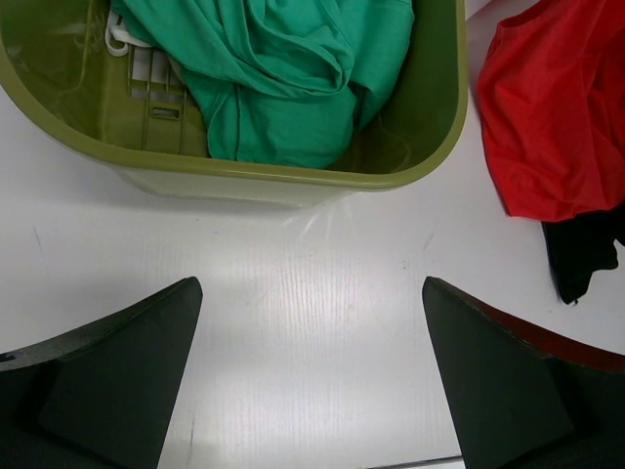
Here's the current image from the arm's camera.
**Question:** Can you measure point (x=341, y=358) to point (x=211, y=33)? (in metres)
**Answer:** 0.311 m

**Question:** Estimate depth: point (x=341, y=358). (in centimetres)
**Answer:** 38.5 cm

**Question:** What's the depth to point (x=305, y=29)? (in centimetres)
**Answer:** 30.4 cm

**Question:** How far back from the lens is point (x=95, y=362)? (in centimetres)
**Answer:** 7.9 cm

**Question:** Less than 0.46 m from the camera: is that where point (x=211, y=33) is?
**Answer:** Yep

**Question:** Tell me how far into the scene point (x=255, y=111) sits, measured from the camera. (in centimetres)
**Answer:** 33.4 cm

